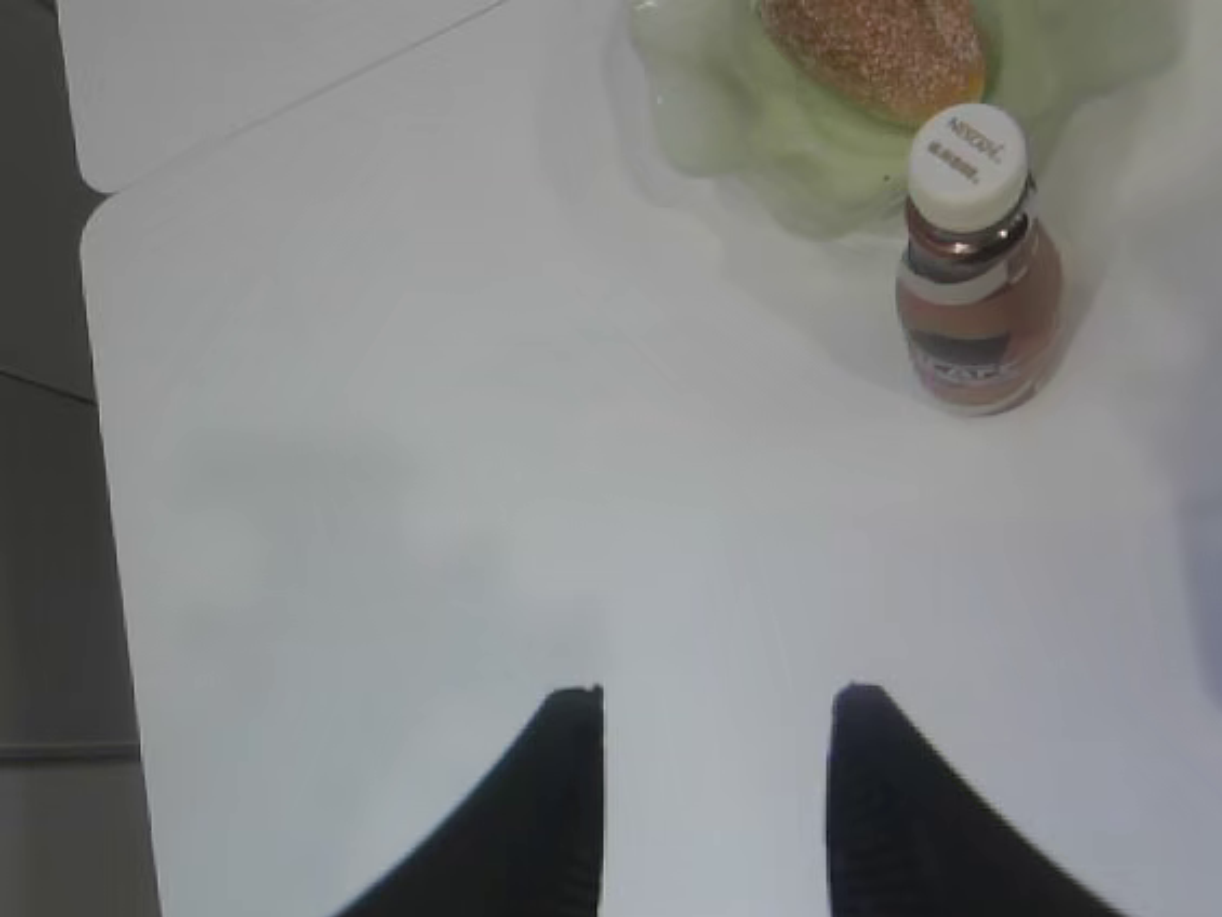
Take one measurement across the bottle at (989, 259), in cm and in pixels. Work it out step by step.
Physical size ≈ 5.2 cm
Edges: (902, 259), (1058, 259)
Size in pixels = 1058 − 902 = 156 px
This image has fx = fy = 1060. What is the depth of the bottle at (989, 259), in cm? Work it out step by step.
Distance from the camera = focal length × physical size / size in pixels = 1060 × 5.2 / 156 = 35.3 cm
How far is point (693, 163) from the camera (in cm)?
44.8
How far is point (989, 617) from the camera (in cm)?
41.9
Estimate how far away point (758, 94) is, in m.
0.496
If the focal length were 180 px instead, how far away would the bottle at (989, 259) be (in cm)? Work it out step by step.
Distance from the camera = focal length × physical size / size in pixels = 180 × 5.2 / 156 = 6.0 cm
